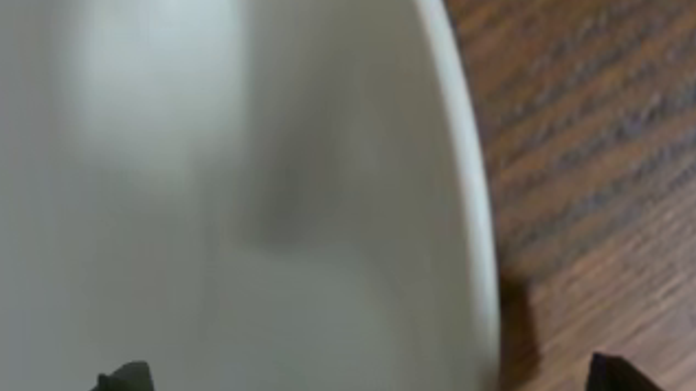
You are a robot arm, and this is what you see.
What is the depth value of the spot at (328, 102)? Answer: Its depth is about 11.4 cm.
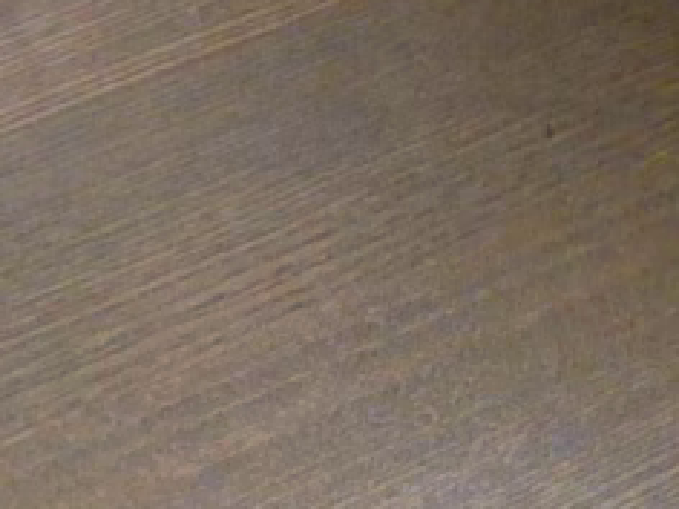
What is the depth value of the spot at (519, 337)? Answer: Its depth is about 33.9 cm.
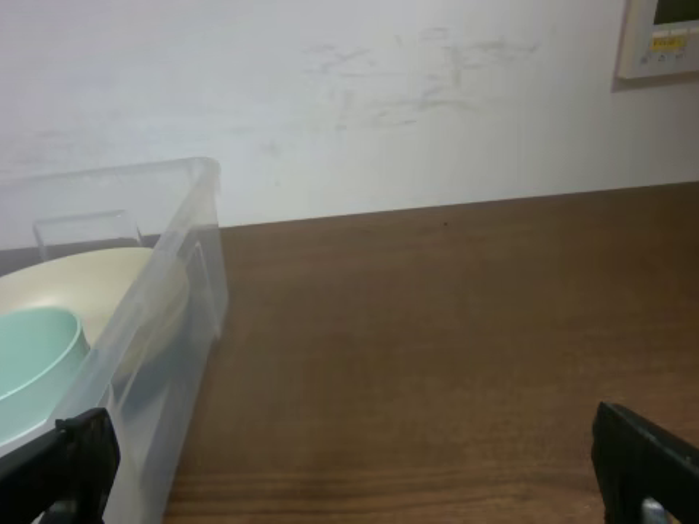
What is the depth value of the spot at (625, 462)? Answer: Its depth is about 7.9 cm.
